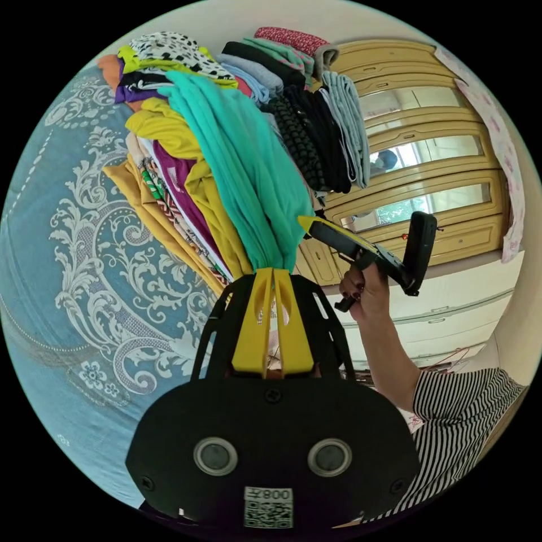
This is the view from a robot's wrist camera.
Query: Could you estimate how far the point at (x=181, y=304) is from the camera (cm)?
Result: 39.2 centimeters
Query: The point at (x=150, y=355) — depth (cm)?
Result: 29.2 centimeters
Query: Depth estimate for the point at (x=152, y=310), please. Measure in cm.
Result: 32.6 centimeters
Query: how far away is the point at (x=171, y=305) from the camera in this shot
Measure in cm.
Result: 36.8 centimeters
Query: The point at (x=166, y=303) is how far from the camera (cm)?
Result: 36.0 centimeters
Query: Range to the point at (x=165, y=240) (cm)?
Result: 36.2 centimeters
